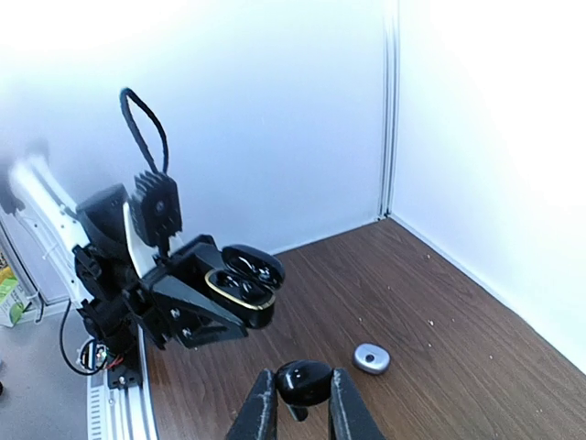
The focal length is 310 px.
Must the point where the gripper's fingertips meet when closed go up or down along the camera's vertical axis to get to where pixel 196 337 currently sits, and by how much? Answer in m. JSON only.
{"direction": "down", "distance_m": 0.041}

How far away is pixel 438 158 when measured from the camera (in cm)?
69.6

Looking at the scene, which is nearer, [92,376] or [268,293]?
[268,293]

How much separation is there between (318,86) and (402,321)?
54.9 centimetres

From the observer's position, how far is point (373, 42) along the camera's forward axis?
69.3cm

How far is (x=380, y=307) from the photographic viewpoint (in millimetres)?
592

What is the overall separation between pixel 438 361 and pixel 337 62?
678mm

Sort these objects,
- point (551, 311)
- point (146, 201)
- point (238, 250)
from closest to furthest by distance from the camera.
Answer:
point (146, 201)
point (238, 250)
point (551, 311)

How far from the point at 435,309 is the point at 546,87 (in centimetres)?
47.9

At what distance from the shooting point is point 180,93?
564mm

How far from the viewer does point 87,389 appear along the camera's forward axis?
42.1 cm

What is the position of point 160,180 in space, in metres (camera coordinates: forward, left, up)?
(0.205, 0.097, 0.027)

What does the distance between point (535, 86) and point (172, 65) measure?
27.14 inches

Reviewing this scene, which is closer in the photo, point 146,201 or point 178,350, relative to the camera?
point 146,201

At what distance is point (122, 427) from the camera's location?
1.210 feet

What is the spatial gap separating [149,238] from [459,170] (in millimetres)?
657

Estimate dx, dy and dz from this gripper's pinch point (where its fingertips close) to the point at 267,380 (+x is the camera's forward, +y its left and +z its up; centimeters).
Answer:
(-0.9, 1.0, 0.7)

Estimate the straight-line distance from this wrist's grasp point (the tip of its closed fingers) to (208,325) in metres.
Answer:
0.15

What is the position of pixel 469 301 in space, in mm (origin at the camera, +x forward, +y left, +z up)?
(578, -367, -177)

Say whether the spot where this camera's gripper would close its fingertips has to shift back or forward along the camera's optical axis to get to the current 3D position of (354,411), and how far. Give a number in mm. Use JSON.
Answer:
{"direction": "back", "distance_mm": 26}

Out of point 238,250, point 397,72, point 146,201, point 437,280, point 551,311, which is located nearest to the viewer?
point 146,201

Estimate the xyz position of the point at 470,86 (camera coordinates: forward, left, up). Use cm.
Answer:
(55.0, -36.7, 27.9)

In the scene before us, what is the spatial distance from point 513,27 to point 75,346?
3.535ft

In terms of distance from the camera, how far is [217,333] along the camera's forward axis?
0.21m

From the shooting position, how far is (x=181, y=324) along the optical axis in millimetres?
225

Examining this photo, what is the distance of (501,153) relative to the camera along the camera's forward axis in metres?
0.52

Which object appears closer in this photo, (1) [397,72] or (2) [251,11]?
(2) [251,11]
